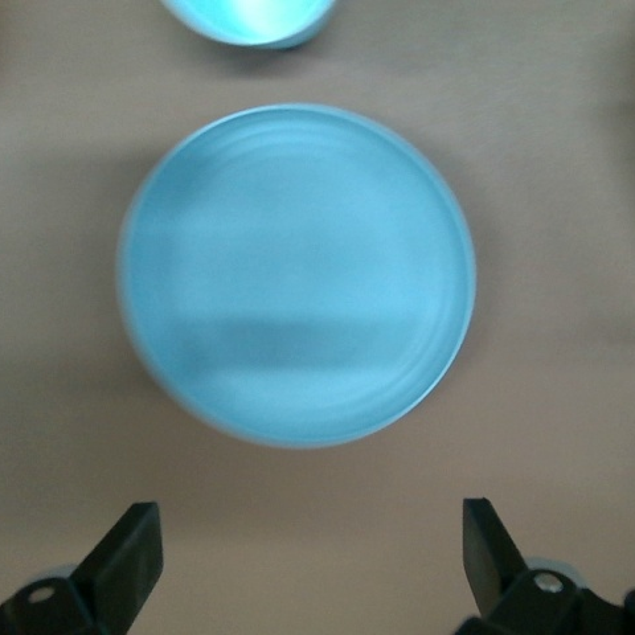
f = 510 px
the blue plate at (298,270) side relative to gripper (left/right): left
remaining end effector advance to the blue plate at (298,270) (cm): 15.6
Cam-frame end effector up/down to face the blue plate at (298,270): up
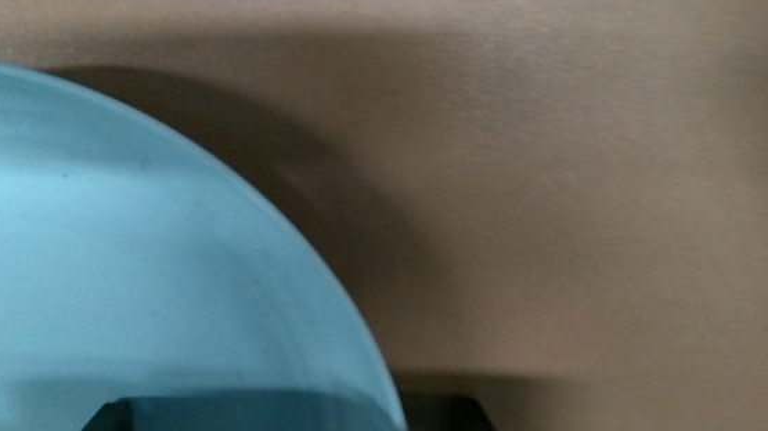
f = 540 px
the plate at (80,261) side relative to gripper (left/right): left
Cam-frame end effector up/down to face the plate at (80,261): up
